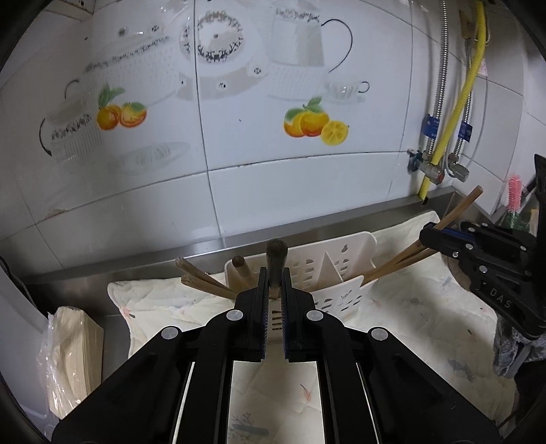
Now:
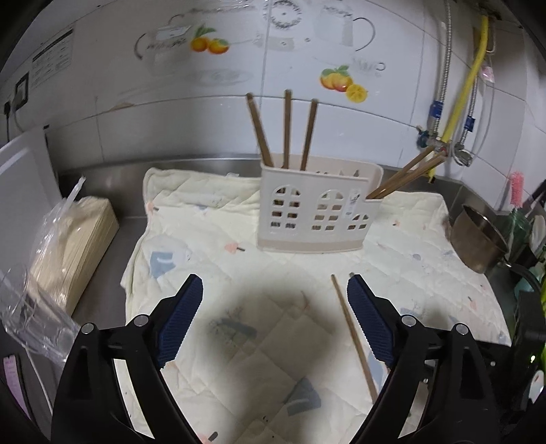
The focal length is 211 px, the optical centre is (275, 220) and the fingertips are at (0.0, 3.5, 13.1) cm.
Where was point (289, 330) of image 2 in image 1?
[297, 424]
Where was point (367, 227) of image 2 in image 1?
[361, 300]
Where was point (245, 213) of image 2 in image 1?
[225, 303]
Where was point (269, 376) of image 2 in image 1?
out of view
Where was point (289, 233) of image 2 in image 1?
[277, 333]
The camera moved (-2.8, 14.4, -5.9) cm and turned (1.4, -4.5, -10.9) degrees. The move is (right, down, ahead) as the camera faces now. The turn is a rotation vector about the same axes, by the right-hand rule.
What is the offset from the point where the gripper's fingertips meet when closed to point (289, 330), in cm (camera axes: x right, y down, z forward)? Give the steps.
Same point in image 1: (297, 424)
Lens distortion: too large to triangulate
Estimated depth ≈ 23.3 cm
Right of the camera ≈ 1.8 cm
Down from the camera ≈ 13.4 cm
Offset = (right, down, depth) - fingertips = (1.8, 13.4, 23.3) - (0.0, 3.5, 13.1) = (1.8, 9.9, 10.2) cm
Between the fingers? no
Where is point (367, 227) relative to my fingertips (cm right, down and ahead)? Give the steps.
Same point in image 1: (361, 300)
Lens distortion: too large to triangulate
Estimated depth ≈ 33.7 cm
Right of the camera ≈ 15.9 cm
Down from the camera ≈ 1.2 cm
Offset = (right, down, depth) - fingertips = (15.9, 1.2, 33.7) - (0.0, 3.5, 13.1) = (15.9, -2.3, 20.6) cm
Between the fingers? no
